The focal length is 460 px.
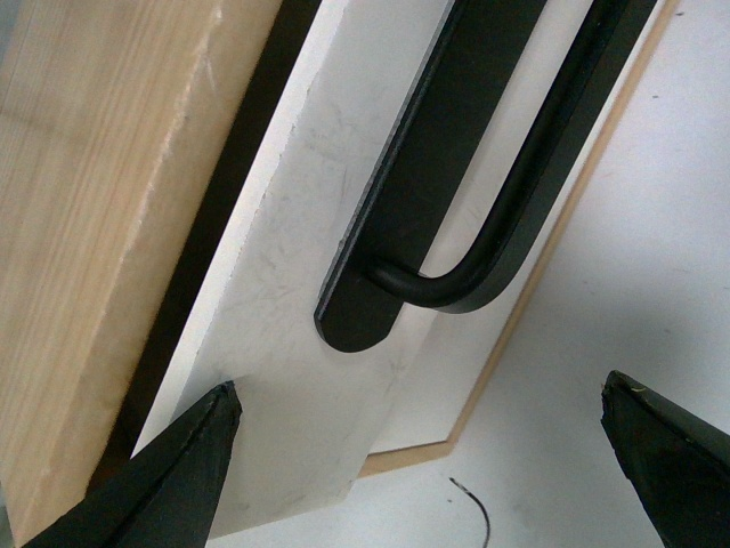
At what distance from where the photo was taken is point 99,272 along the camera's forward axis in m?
0.102

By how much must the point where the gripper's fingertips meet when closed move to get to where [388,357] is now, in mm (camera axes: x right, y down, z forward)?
(-2, 1, 32)

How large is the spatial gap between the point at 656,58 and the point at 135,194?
26.3 cm

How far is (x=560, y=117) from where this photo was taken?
0.284 ft

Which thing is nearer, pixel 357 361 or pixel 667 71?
pixel 357 361

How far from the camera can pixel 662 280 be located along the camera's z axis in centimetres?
21.4

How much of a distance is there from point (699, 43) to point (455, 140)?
20.1 cm

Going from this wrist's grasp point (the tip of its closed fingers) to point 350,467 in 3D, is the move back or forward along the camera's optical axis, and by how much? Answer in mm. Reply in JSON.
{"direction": "forward", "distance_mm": 44}

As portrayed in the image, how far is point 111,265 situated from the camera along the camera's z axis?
3.87 inches

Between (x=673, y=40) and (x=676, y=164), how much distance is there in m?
0.068

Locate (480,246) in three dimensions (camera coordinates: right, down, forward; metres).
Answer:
(0.022, -0.007, 0.088)

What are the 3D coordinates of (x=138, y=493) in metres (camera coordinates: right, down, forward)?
(-0.034, 0.032, 0.068)

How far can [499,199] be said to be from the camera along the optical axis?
89mm

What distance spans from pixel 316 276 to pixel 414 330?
4.5cm

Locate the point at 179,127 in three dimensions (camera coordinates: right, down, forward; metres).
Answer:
(-0.038, -0.031, 0.092)

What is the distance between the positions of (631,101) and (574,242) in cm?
8.0

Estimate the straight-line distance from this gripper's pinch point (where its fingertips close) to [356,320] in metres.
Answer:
0.020

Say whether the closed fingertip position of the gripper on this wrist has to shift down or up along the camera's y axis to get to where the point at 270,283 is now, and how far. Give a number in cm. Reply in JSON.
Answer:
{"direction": "up", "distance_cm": 2.1}

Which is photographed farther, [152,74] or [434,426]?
[434,426]

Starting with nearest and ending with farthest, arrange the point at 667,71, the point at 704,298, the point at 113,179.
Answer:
the point at 113,179 → the point at 704,298 → the point at 667,71

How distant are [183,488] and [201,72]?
7.9 centimetres

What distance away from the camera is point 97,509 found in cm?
6.6

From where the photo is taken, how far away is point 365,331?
11.8 centimetres

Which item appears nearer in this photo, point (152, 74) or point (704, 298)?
point (152, 74)

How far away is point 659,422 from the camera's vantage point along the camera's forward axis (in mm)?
83

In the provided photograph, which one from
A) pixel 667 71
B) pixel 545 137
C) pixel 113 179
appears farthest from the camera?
pixel 667 71

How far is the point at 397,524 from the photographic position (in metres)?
0.278
